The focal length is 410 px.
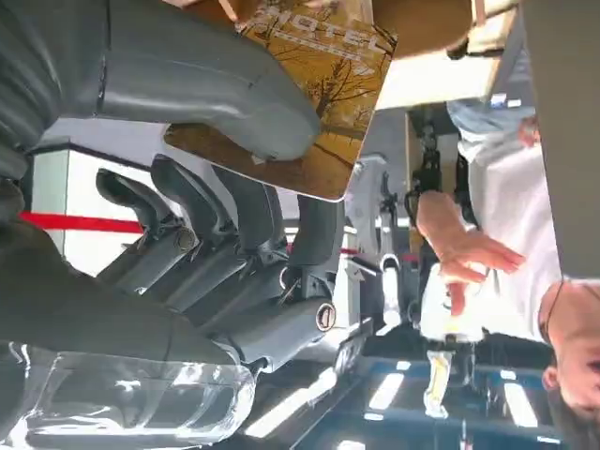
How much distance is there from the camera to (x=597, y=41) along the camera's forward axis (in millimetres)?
305

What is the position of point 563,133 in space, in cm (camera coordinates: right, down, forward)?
(18.5, -6.4, 28.1)

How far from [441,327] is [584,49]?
1.803 m

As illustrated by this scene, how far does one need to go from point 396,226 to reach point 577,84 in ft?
6.210

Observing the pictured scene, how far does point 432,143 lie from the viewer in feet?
8.038

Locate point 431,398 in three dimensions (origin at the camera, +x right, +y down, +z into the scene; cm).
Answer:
(61.3, 81.1, 187.0)

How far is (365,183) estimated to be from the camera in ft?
11.154

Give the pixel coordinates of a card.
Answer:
(317, 104)

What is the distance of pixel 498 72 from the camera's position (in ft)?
1.513

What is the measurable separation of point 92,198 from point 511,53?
2558 millimetres

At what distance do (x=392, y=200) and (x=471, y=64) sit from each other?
5.770 feet

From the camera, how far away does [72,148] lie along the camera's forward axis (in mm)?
2350

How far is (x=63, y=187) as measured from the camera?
2.380 metres

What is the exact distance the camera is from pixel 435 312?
1935mm

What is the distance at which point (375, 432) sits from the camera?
343.7 cm
